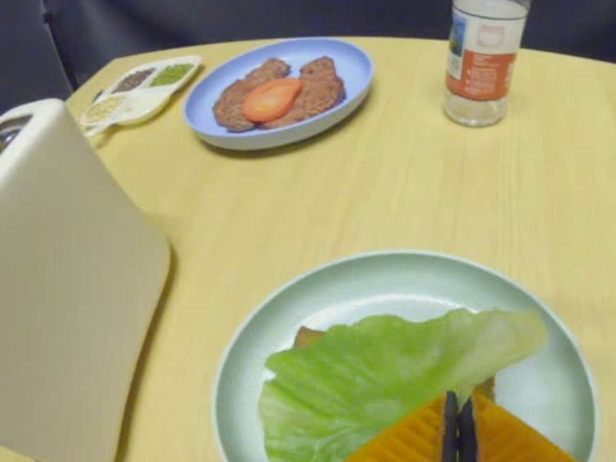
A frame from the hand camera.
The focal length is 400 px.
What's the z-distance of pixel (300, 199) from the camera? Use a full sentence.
The distance between the lens and pixel (300, 199) is 328 millimeters.
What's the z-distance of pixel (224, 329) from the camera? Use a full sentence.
The distance between the lens and pixel (224, 329) is 259 millimeters.
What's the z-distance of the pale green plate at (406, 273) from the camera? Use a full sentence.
The distance between the lens and the pale green plate at (406, 273) is 239 millimeters.
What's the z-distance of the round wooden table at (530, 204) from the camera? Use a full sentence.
The distance between the lens and the round wooden table at (530, 204) is 273 millimeters.
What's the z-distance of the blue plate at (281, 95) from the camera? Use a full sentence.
The distance between the lens and the blue plate at (281, 95) is 385 millimeters.
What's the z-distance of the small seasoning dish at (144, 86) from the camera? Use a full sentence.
The distance between the lens and the small seasoning dish at (144, 86) is 513 millimeters.
